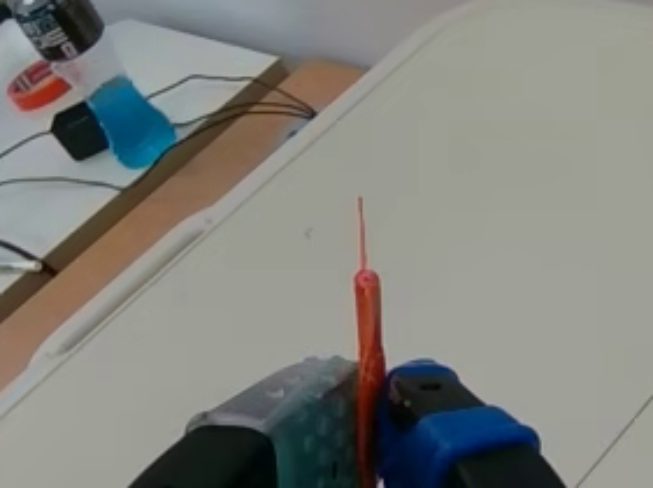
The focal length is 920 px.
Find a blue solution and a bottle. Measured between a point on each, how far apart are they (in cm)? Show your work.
Blue solution: at (131, 119), depth ≈ 93.8 cm
Bottle: at (59, 19), depth ≈ 83.7 cm
Difference in the image plane ≈ 7.3 cm
Depth difference = 93.8 - 83.7 = 10.1 cm
Distance = √(difference in the image plane² + depth difference²) = √(7.3² + 10.1²) = 12.5 cm
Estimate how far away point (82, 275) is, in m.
0.880
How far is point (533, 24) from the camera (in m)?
0.478
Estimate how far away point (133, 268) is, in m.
0.479
